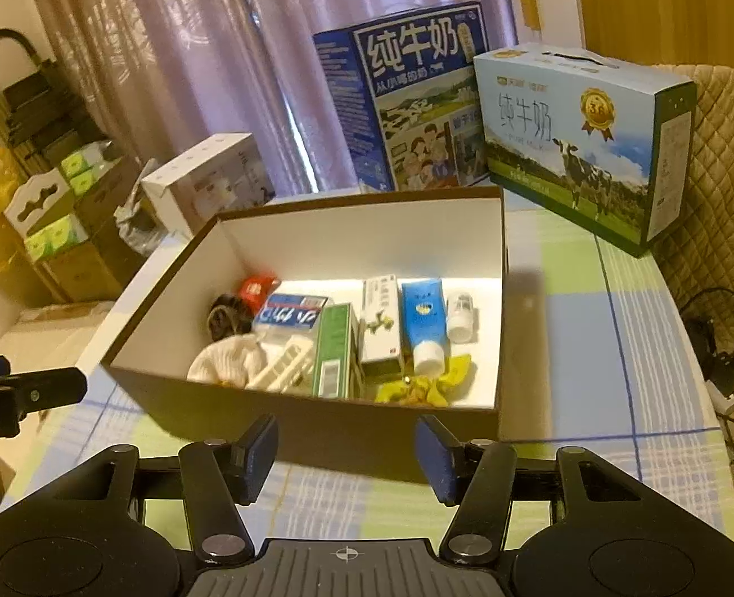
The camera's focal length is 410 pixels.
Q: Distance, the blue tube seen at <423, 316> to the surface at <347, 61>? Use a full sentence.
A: The distance from the blue tube seen at <423, 316> to the surface at <347, 61> is 30.9 cm.
